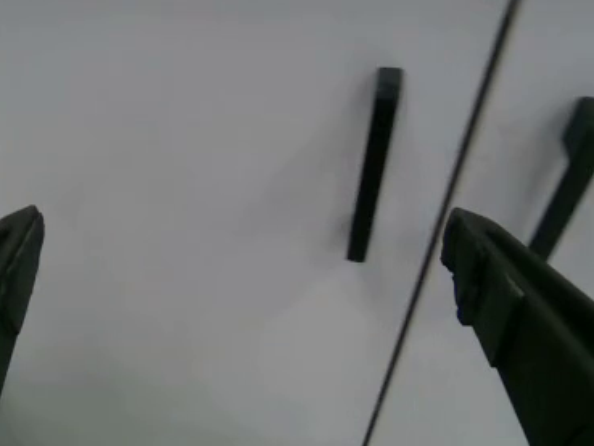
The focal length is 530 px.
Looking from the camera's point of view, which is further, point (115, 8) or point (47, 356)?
point (47, 356)

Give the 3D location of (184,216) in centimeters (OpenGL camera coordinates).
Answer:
(-6.9, 0.4, -31.4)

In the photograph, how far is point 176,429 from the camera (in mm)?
475

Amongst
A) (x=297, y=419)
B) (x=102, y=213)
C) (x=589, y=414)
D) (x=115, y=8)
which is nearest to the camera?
(x=589, y=414)

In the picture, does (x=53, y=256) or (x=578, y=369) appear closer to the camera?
(x=578, y=369)

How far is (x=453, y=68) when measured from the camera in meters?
0.241

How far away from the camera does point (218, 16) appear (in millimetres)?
238

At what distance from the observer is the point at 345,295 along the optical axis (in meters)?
0.332

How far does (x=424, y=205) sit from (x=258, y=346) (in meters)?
0.164

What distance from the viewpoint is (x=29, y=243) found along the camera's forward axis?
10.4cm

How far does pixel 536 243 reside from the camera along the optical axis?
27.1cm

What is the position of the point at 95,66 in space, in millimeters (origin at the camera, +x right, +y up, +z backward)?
(-105, 82, -263)

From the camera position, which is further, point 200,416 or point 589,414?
point 200,416

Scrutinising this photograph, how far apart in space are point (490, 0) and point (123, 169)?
20.2cm

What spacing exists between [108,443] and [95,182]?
0.348 m

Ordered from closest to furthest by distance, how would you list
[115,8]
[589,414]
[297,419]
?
[589,414] → [115,8] → [297,419]

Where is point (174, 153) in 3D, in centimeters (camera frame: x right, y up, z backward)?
(-6.9, 3.9, -28.7)

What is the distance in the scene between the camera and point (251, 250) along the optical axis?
32.0 centimetres

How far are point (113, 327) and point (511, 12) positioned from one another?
33.2 cm

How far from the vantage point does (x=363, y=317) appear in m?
0.342

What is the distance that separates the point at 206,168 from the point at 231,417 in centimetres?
25.2

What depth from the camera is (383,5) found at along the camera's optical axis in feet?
0.743

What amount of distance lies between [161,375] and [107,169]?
0.662 feet
